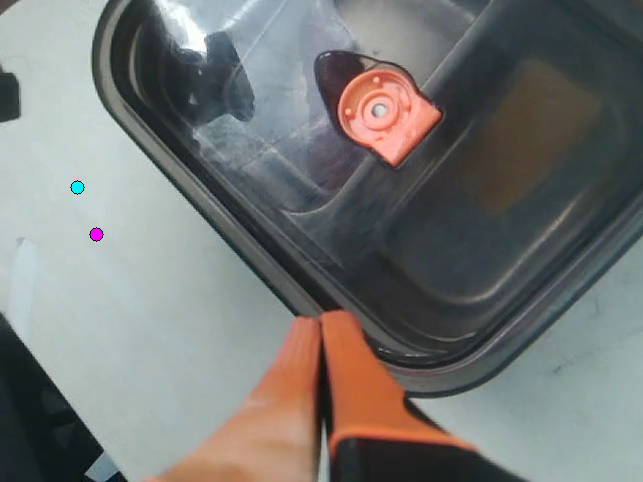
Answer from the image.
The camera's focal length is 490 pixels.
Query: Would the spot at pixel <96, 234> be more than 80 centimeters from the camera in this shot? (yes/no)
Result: no
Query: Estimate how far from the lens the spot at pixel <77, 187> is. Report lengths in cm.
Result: 33.0 centimeters
